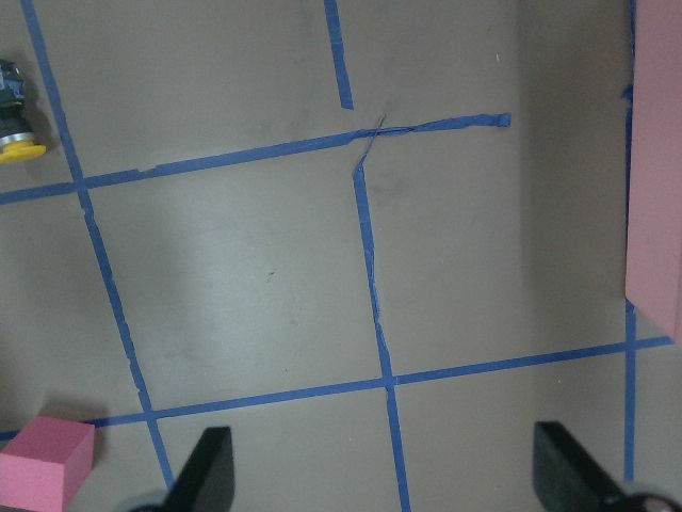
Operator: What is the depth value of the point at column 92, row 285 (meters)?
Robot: ~0.460 meters.
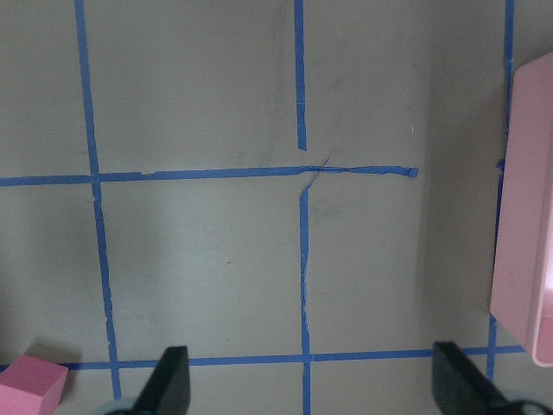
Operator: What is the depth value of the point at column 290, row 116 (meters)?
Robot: ~0.461 meters.
